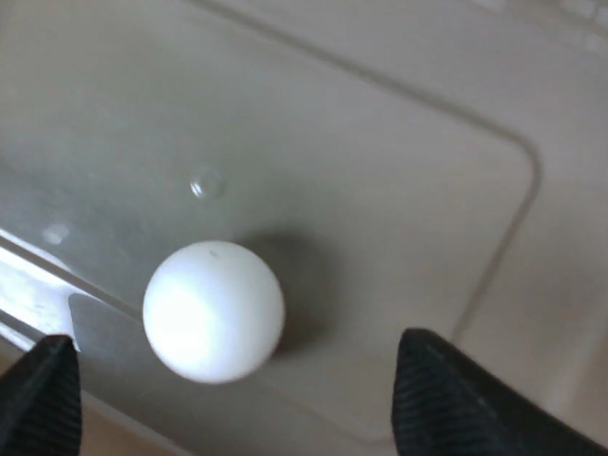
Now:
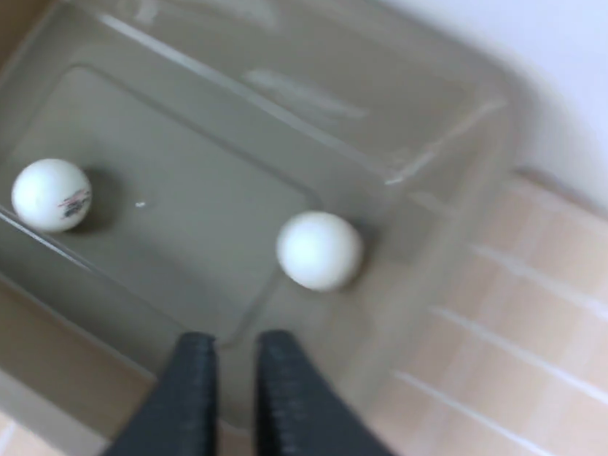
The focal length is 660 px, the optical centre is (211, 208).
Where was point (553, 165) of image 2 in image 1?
out of view
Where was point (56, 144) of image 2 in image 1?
[38, 97]
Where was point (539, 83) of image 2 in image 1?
out of view
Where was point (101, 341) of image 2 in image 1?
[169, 434]
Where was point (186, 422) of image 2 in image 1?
on the gripper
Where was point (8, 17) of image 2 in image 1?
out of view
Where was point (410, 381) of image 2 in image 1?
out of view
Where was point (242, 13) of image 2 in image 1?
out of view
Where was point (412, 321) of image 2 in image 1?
out of view
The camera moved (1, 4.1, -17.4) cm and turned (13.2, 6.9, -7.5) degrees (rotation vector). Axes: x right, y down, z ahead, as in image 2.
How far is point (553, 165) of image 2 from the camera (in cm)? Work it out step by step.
In image 1: out of view, so can't triangulate
Estimated depth ≈ 34.8 cm
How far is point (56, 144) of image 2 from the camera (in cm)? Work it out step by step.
In image 1: (38, 97)
Lens distortion: small
Without the rotation = (38, 97) rotated by (-13.2, -6.9, 7.5) degrees = (-40, 221)
Disparity in x = -40 - 56 = -96 px
Pixels from centre = -40 - 211 = -251 px
Depth = (focal length · move right - pixels from centre · move ahead) / disparity = (660 · 1 - (-251) · (-17.4)) / (-96) = (660 - 4367.4) / (-96) = -3707.4 / (-96) = 38.6 cm
